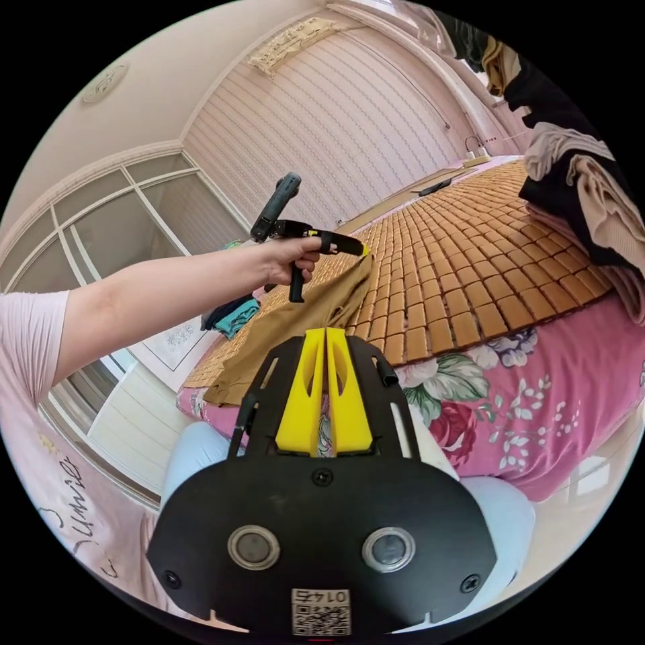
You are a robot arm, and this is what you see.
the mustard-yellow long-sleeve garment seen at (x=296, y=328) z distance from camera (cm) ... 35
pixel (x=450, y=254) z-depth (cm) ... 21
sensor-to-pixel (x=171, y=377) distance (cm) ... 98
